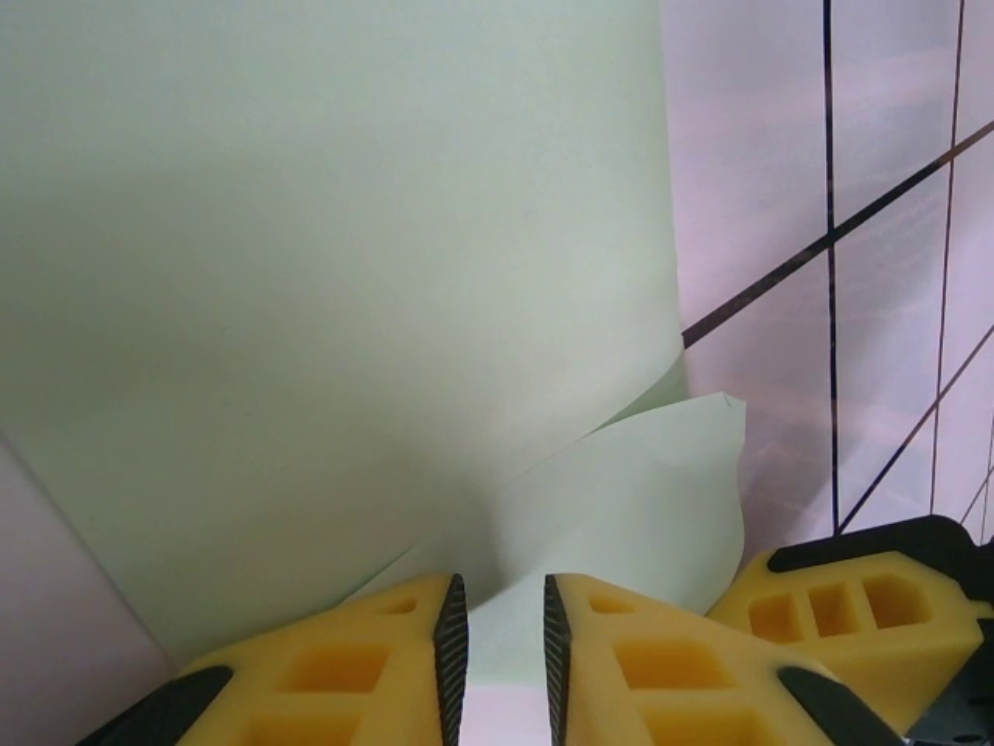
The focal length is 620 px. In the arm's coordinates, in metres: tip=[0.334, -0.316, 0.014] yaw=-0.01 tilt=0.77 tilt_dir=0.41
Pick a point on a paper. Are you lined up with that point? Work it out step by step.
Paper: at (342, 280)
Spot straight below the gripper: (478, 585)
Error right in the image ~ -0.022 m
Error up in the image ~ 0.048 m
Image right, in the arm's axes = (cos(yaw), sin(yaw)) = (cos(-0.01), sin(-0.01)) = (1.000, -0.010)
Image up, in the arm's axes = (-sin(yaw), cos(yaw)) = (0.010, 1.000)
Move = error right * image right + error up * image up = -0.022 * (1.000, -0.010) + 0.048 * (0.010, 1.000) = (-0.022, 0.048) m
Goal = tip + move = (0.334, -0.316) + (-0.022, 0.048) = (0.312, -0.268) m
Distance to move = sqrt((-0.022)**2 + 0.048**2) = 0.053 m
Lined up (within 0.02 m)? 0.053 >= 0.02, so no
